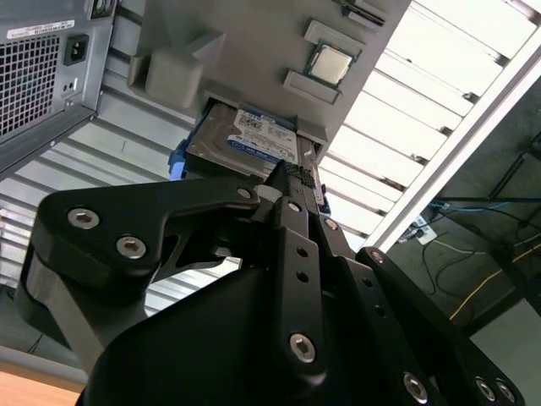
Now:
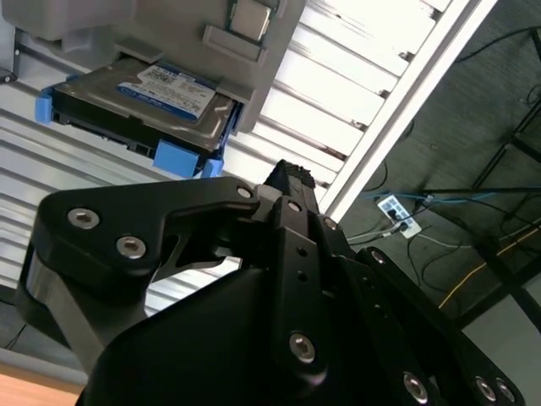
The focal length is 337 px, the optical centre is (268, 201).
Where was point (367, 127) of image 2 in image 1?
[427, 161]
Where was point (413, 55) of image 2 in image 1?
[478, 97]
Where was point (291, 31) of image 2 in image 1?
[366, 76]
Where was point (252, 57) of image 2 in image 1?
[328, 99]
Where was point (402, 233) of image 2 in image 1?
[418, 239]
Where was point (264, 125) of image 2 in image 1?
[330, 159]
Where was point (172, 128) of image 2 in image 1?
hidden
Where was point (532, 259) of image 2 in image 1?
out of view
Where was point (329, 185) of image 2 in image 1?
[385, 213]
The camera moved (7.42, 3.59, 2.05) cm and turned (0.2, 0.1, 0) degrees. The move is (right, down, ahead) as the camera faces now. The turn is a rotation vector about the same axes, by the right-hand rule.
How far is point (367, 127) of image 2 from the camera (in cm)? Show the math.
Match in image 1: (427, 161)
Lens distortion: small
With the camera's turn undone = (427, 161) rotated by (-0.2, -0.1, 0) degrees = (426, 162)
Disparity in x = 426 - 367 = 59 px
Pixels from centre = 426 - 268 = 158 px
Depth = (focal length * move right - pixels from centre * move ahead) / disparity = (337 * 7.42 - 158 * 2.05) / 59 = (2500.54 - 323.9) / 59 = 2176.64 / 59 = 36.9 cm
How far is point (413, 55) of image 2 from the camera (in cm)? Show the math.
Match in image 1: (478, 97)
Lens distortion: small
With the camera's turn undone = (478, 97) rotated by (-0.2, -0.1, 0) degrees = (477, 98)
Disparity in x = 477 - 413 = 64 px
Pixels from centre = 477 - 268 = 209 px
Depth = (focal length * move right - pixels from centre * move ahead) / disparity = (337 * 7.42 - 209 * 2.05) / 64 = (2500.54 - 428.45) / 64 = 2072.09 / 64 = 32.4 cm
